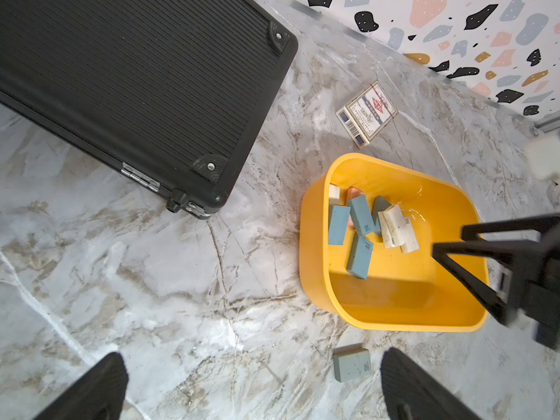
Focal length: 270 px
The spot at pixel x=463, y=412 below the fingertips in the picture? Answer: yes
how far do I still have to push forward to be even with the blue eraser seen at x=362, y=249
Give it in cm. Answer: approx. 20.5 cm
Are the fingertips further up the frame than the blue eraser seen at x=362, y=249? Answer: no
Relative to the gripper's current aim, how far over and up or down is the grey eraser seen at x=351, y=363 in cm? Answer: 10.7 cm to the right / 18.2 cm down
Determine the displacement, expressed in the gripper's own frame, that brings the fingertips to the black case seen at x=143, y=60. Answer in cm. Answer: 8.9 cm to the left / 9.3 cm up / 18.0 cm forward
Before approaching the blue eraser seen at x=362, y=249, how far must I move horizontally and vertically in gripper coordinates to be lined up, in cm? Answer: 13.0 cm to the right / 9.5 cm down
